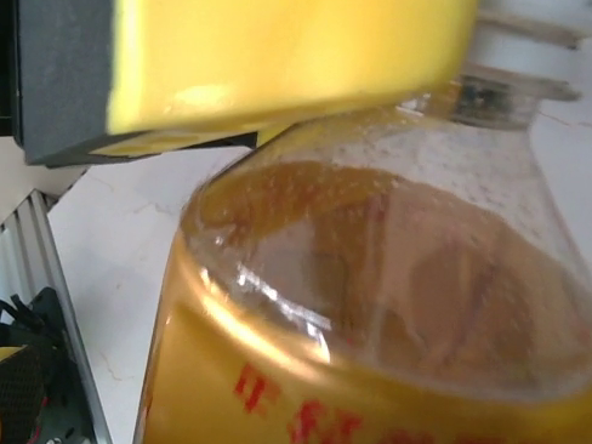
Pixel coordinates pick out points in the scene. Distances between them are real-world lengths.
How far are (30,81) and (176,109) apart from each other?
3.6cm

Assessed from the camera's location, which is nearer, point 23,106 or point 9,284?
point 23,106

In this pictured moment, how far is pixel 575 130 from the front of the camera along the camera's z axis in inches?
12.37

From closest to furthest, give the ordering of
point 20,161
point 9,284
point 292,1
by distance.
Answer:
point 292,1
point 9,284
point 20,161

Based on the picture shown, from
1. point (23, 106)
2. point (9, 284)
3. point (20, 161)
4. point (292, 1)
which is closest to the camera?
point (292, 1)

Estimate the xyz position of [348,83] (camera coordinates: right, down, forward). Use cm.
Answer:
(0.5, -1.4, 4.6)

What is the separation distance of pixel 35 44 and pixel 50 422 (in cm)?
45.3

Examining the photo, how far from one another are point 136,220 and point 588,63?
0.429 meters

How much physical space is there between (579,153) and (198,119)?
0.321 metres

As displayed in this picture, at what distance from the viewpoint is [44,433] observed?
420mm

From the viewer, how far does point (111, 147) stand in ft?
0.197

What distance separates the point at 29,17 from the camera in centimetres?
6.6

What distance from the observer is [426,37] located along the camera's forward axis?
45 millimetres

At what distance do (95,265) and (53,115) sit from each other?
0.493 meters

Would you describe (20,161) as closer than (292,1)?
No

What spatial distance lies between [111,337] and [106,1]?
0.451 m

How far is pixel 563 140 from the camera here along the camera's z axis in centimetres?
31.6

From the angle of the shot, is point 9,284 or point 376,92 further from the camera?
point 9,284

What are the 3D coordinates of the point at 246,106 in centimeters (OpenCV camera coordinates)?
(-0.5, -1.2, 4.8)

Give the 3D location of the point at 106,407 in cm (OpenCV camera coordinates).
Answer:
(-16.6, 16.1, 41.1)

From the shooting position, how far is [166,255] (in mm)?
462

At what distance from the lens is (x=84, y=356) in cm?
45.3

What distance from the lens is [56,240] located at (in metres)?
0.581
